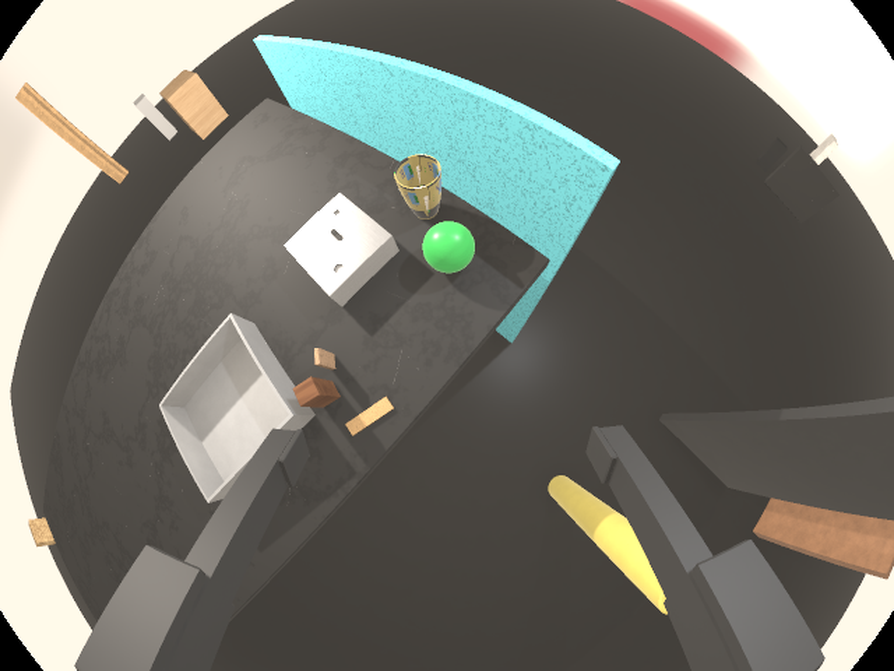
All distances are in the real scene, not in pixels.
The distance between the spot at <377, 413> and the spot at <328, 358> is 0.094 m.
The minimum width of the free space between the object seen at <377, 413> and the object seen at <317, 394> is 0.034 m.
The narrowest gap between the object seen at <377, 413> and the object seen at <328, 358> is 0.069 m.
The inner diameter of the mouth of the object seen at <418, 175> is 0.056 m.
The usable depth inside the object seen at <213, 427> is 0.055 m.
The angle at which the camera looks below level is 77°.
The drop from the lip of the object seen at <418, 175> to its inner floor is 0.082 m.
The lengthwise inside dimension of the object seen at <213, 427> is 0.200 m.
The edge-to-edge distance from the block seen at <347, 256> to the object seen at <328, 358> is 0.066 m.
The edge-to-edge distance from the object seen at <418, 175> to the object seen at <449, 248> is 0.032 m.
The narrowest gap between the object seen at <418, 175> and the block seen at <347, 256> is 0.048 m.
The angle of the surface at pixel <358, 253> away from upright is 89°.
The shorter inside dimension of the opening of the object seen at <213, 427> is 0.168 m.
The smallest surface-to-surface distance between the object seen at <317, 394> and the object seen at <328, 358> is 0.015 m.
